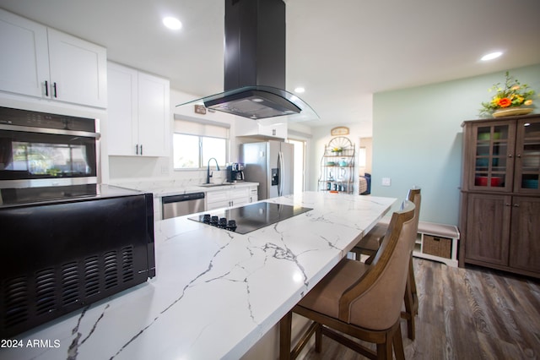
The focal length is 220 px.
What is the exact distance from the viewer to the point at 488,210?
255 cm

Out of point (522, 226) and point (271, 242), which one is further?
point (522, 226)

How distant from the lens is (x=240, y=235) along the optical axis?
1171 millimetres

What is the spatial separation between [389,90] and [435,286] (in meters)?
2.71

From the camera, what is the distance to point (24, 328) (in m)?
0.47

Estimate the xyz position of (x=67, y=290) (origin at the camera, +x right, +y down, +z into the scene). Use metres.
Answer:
(-0.50, 0.27, 0.54)

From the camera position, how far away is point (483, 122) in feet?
8.32

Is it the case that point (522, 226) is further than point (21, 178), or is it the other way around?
point (522, 226)

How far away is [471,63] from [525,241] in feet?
6.70

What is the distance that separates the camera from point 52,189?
707mm

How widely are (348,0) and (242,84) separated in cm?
98

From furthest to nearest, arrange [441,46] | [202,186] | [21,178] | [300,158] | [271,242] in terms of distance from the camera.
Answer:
[300,158] → [202,186] → [441,46] → [21,178] → [271,242]

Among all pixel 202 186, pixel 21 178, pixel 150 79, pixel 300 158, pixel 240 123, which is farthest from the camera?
pixel 300 158

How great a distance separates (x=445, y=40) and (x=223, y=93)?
2153mm

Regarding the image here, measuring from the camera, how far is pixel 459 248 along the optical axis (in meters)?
2.69

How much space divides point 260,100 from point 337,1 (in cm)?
93

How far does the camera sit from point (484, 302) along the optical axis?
2.03 metres

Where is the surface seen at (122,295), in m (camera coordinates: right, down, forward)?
(-0.44, 0.34, 0.65)

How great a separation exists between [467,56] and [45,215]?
11.4 feet

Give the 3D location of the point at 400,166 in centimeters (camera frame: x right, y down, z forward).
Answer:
(201, -21, 337)

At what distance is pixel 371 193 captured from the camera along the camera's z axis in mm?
3607

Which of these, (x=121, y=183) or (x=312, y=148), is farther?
(x=312, y=148)

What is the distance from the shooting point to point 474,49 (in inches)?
86.0
